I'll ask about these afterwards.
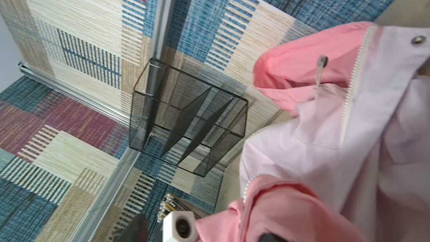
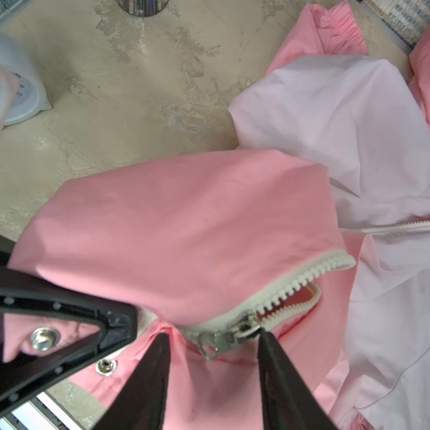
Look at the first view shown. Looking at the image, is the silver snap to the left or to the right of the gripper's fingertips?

right

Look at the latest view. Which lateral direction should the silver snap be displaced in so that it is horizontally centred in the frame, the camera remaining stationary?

right

